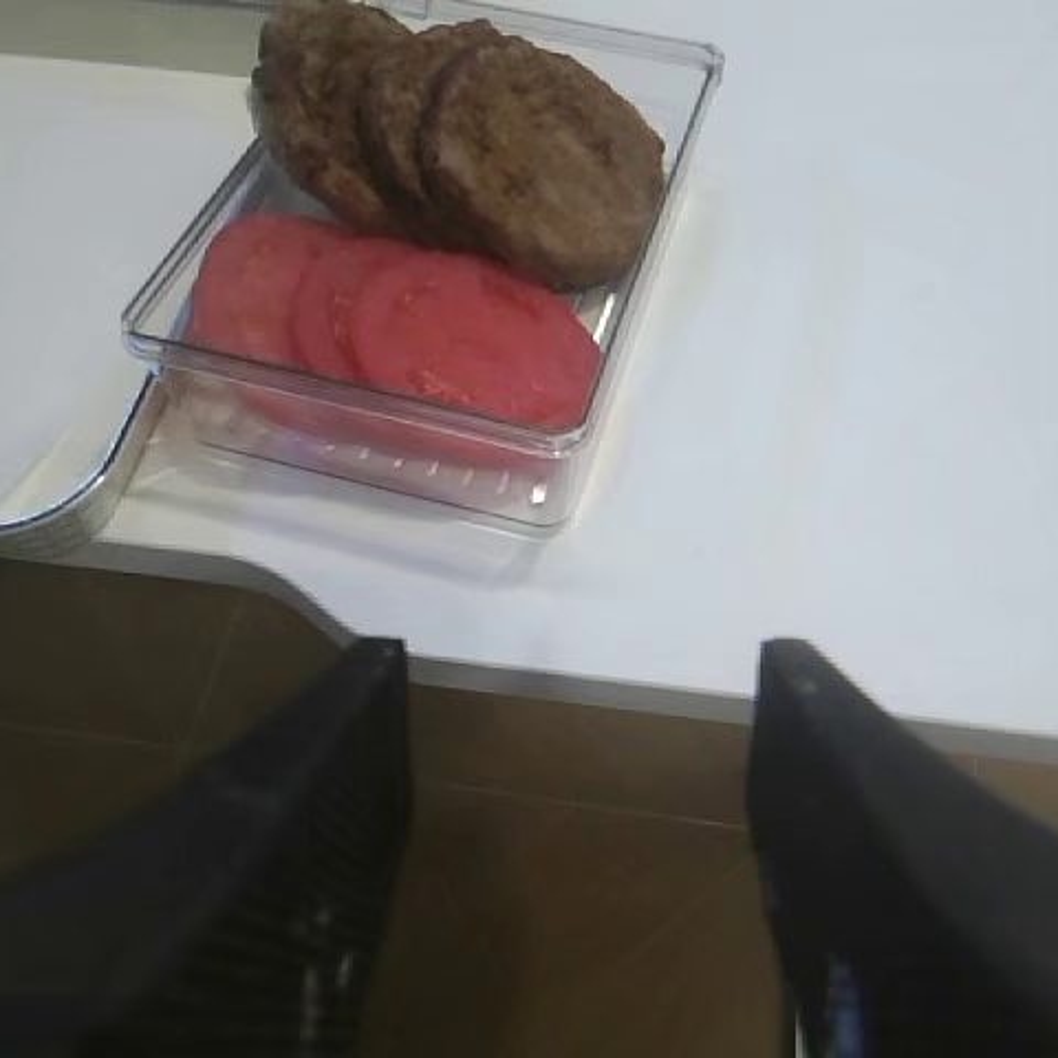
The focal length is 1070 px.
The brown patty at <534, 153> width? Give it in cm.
8.4
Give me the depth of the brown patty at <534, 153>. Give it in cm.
35.6
